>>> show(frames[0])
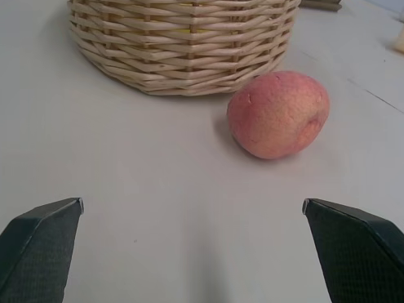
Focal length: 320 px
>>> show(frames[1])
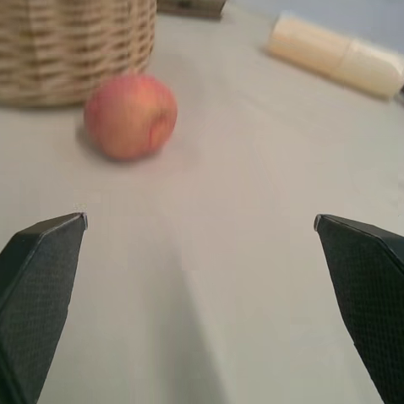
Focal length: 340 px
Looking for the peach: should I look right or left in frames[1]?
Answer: Left.
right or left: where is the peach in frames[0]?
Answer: Right.
